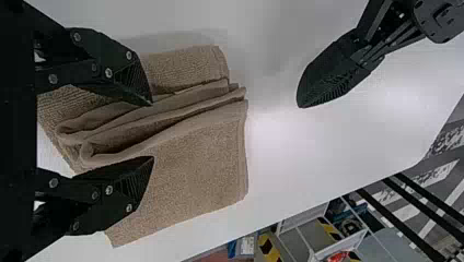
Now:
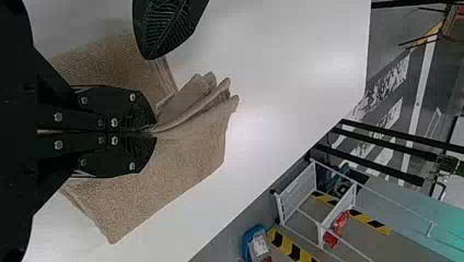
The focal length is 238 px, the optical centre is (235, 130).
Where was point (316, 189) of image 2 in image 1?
[324, 215]
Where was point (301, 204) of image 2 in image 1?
[302, 224]
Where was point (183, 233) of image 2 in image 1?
[175, 240]
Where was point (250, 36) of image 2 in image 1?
hidden
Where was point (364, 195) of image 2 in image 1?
[371, 245]
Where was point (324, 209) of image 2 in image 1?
[324, 239]
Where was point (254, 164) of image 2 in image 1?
[272, 198]
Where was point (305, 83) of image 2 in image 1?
[362, 134]
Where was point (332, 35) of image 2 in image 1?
[415, 92]
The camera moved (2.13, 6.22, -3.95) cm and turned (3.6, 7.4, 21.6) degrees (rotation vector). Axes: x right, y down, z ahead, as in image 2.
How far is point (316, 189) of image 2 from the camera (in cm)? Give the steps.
In image 1: (324, 215)
Lens distortion: small
Corrected for the turn = (324, 215) rotated by (-3.6, -7.4, -21.6) degrees = (319, 195)
Parallax in y = 195 - 189 = 6 px, too small to triangulate
Depth by eye: about 248.6 cm
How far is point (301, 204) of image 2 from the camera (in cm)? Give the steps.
In image 1: (302, 224)
Lens distortion: small
Corrected for the turn = (302, 224) rotated by (-3.6, -7.4, -21.6) degrees = (304, 212)
Parallax in y = 212 - 204 = 8 px, too small to triangulate
Depth by eye: about 234.2 cm
